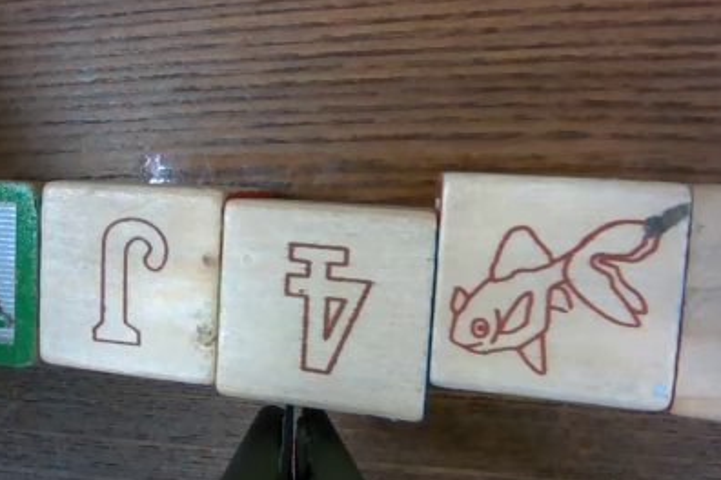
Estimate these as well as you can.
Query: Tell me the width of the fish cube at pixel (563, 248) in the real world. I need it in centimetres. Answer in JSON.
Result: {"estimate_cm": 2.9}
